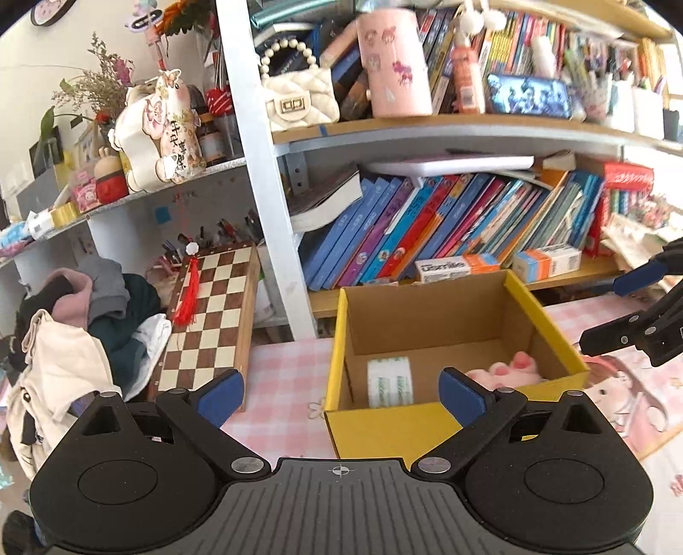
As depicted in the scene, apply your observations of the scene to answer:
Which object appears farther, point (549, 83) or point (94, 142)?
point (94, 142)

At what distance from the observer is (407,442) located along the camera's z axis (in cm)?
25.5

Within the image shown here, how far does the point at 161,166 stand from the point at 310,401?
1.218 ft

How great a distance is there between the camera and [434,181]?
1.621 ft

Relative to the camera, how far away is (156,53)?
437mm

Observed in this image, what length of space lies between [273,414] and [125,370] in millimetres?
229

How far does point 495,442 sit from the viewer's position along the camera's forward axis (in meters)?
0.068

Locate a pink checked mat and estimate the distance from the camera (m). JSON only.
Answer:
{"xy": [281, 384], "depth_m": 0.444}

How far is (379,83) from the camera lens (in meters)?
0.354

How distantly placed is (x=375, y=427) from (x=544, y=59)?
1.960 ft

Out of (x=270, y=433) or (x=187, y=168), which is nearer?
(x=270, y=433)

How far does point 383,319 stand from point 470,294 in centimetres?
12.6

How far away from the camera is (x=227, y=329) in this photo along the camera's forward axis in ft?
1.417

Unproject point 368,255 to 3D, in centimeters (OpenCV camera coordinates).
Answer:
(4.5, -6.9, 55.5)

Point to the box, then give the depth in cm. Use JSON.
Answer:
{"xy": [386, 422], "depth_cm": 24.1}

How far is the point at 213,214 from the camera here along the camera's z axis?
0.725 meters

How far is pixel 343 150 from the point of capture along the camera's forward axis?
2.114 ft

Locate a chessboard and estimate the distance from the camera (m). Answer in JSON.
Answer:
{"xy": [209, 316], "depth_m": 0.451}

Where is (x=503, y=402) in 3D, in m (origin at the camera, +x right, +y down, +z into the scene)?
(0.049, 0.033, 0.084)
